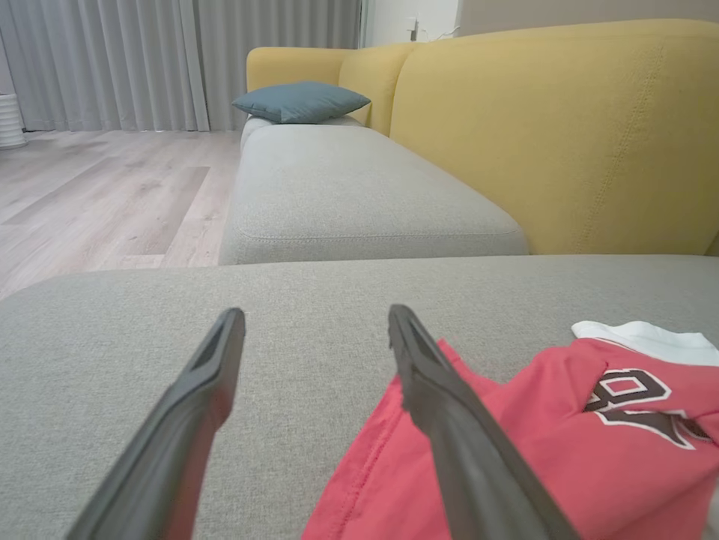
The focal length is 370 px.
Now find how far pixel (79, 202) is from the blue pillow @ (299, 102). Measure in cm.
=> Estimated: 111.4 cm.
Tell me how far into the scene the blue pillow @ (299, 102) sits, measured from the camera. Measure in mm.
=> Depth: 1571 mm.
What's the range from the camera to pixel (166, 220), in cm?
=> 144.3 cm or so.
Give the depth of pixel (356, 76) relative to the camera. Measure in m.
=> Approximately 2.096 m.
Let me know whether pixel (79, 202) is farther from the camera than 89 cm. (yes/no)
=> yes
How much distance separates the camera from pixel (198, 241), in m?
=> I'd estimate 1.290 m.
